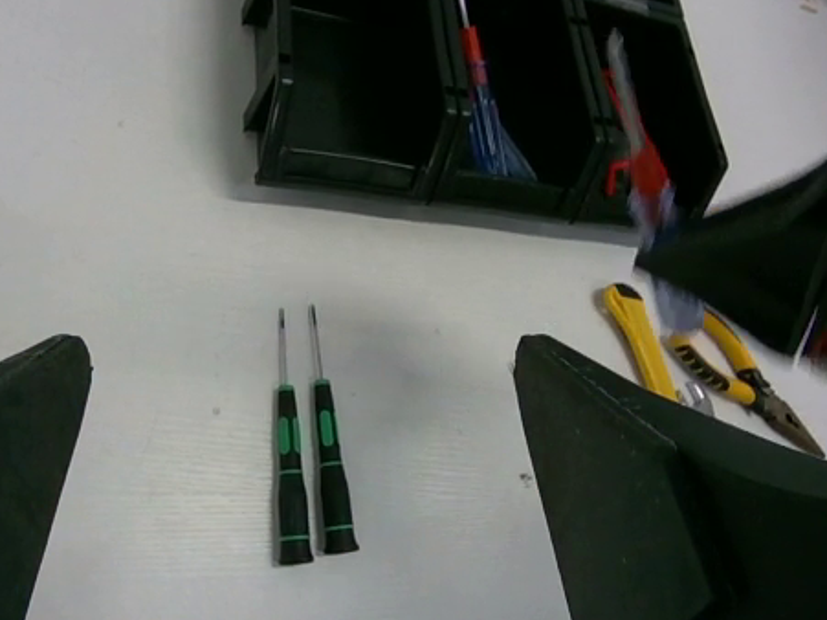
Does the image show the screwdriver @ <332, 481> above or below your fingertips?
In the image, the screwdriver @ <332, 481> is below the fingertips.
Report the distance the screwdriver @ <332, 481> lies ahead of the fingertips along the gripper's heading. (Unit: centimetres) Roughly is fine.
8 cm in the pointing direction.
